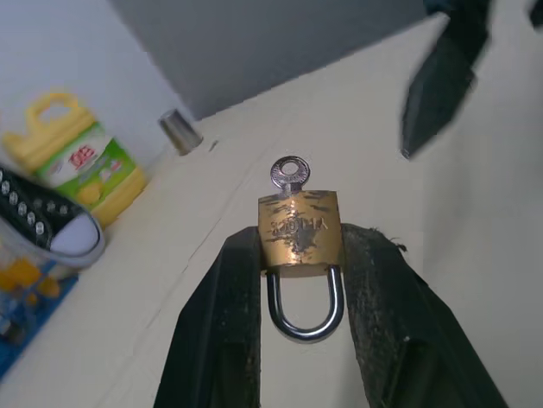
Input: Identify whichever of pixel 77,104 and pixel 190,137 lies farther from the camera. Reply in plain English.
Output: Looks like pixel 190,137.
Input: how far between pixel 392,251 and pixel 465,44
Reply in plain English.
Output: Straight line: 4.7 in.
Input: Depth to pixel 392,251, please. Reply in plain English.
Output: Estimated at 3.0 in.
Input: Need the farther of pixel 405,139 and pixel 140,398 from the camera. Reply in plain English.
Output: The farther one is pixel 140,398.
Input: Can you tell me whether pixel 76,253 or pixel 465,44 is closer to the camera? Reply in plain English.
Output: Pixel 465,44 is closer to the camera.
